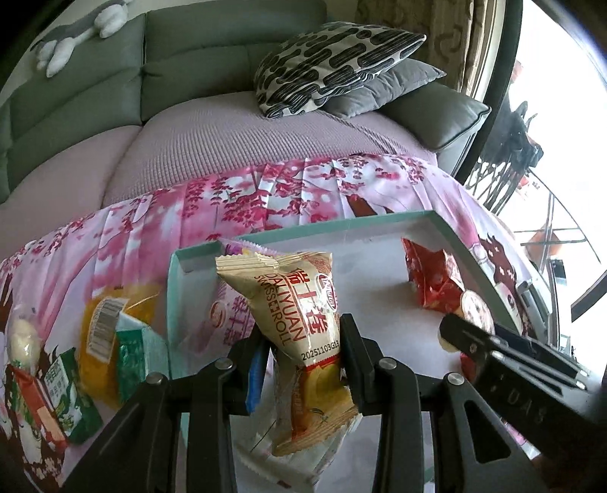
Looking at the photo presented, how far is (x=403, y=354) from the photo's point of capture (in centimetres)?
17.0

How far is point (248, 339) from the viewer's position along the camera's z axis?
9.5 cm

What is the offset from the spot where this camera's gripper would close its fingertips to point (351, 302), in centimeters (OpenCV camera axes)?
(4.2, 0.1, 6.7)

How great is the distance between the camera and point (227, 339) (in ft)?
0.444

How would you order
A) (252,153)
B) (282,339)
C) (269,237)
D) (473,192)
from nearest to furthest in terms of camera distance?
(282,339) → (269,237) → (252,153) → (473,192)

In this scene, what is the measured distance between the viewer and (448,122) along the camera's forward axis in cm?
44.9

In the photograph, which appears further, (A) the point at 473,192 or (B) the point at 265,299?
(A) the point at 473,192

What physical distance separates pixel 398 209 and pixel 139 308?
0.312m

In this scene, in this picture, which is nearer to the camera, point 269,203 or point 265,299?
point 265,299

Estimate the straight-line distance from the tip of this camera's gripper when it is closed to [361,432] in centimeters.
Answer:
9.9

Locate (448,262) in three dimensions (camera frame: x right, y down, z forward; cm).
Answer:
(12.1, 0.1, 16.5)

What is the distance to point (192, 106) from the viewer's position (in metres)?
0.517

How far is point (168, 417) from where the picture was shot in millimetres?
54

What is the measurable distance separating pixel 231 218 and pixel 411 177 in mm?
302

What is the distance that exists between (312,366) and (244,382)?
0.029 m

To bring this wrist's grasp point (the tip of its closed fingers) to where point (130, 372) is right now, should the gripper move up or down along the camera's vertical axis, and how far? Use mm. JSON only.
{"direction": "down", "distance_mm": 30}

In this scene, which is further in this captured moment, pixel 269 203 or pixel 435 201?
pixel 435 201

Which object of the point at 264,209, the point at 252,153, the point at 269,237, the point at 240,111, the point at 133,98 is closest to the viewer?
the point at 269,237

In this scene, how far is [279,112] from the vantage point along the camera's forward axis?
16.27 inches

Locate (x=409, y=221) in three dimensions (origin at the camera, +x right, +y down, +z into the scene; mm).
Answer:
(126, -46, 251)

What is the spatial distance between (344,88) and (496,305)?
497 millimetres

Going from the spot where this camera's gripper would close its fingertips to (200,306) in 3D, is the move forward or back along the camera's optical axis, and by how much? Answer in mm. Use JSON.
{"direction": "forward", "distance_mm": 51}

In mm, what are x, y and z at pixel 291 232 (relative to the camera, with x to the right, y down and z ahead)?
(-10, -26, 211)

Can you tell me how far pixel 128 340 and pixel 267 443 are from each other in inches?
4.15

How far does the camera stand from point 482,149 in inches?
30.55

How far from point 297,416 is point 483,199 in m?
1.622

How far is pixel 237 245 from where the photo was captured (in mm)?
181
